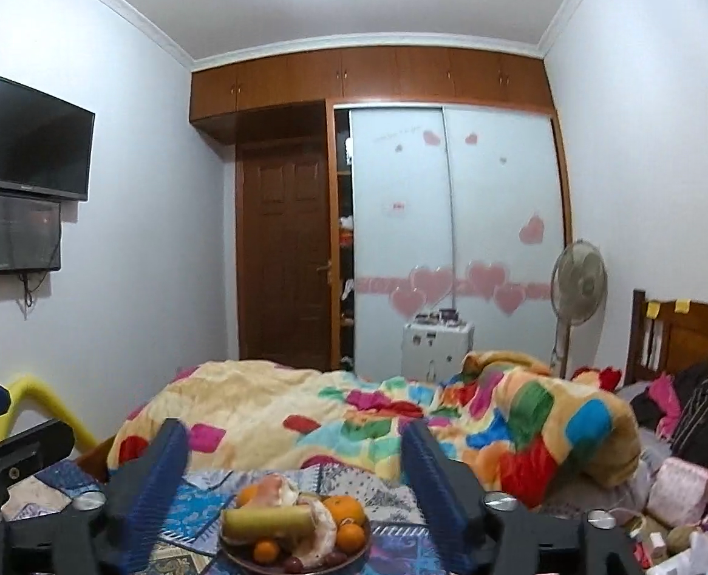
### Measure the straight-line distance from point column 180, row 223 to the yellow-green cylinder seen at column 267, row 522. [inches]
92.1

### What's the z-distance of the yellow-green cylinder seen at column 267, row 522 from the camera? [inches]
13.8

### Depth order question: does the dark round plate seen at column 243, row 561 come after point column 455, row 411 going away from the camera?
no

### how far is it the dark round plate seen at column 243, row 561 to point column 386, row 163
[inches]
90.1

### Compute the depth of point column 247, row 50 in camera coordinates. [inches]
89.5

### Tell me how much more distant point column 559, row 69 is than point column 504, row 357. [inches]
28.1

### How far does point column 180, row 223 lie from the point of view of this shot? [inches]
90.9

